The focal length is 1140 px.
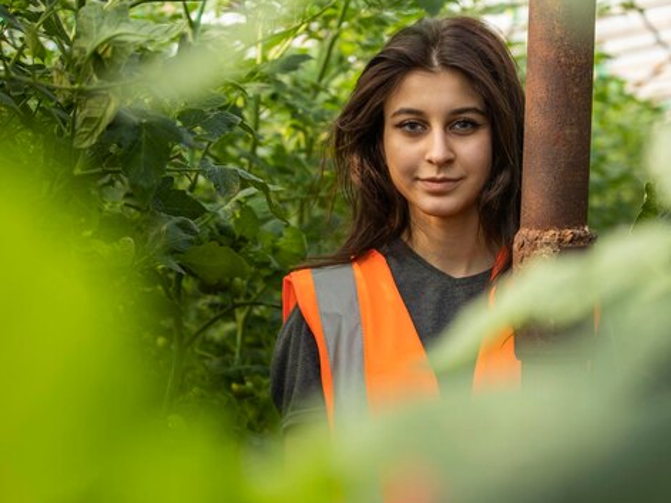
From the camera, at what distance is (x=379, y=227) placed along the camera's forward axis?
197 cm

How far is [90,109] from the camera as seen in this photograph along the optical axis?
91 cm

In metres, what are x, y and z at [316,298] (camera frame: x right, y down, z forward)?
(-0.03, 0.07, 1.69)

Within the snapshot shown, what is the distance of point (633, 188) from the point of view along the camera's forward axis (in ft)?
16.0

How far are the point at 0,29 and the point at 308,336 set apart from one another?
808 mm

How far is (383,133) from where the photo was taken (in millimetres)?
1951

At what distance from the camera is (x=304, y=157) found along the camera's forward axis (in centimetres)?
234

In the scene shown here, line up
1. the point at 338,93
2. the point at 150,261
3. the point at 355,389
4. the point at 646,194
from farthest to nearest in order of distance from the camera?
the point at 338,93, the point at 355,389, the point at 150,261, the point at 646,194

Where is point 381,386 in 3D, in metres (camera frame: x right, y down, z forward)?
(0.06, 0.19, 1.60)

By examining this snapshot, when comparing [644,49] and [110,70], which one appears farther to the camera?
[644,49]

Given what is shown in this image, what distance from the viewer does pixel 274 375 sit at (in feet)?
5.65

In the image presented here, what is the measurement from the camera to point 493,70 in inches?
74.2

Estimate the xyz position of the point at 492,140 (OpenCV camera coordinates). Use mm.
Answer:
(251, -178, 1826)

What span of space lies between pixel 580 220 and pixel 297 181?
133 centimetres

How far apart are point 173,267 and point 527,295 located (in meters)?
0.93

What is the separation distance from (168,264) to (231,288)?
0.65 meters

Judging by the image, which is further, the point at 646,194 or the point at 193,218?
the point at 193,218

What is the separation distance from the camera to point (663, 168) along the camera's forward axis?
225 mm

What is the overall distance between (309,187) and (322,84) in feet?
0.97

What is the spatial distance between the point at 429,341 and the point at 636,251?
1.52m

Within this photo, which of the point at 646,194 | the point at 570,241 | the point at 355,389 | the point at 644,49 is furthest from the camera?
the point at 644,49

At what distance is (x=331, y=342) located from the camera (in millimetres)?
1672

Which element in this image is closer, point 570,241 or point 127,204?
point 570,241
